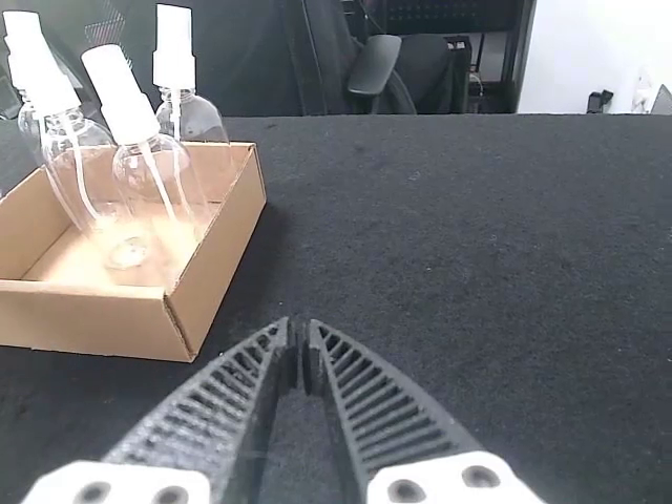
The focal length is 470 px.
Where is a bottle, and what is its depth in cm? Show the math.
Pixel: (154, 175)
Edge pixels: (114, 175), (178, 141)
Apparent size = √((178 − 114)² + (175 − 141)²) = 72 px
Physical size ≈ 3.9 cm
Distance from the camera = focal length × physical size / apparent size = 470 × 3.9 / 72 = 25.5 cm
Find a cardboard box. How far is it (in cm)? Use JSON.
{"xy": [53, 310], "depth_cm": 24.5}
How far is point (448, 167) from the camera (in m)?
0.350
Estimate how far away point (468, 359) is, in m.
0.235
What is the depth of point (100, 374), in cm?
25.5
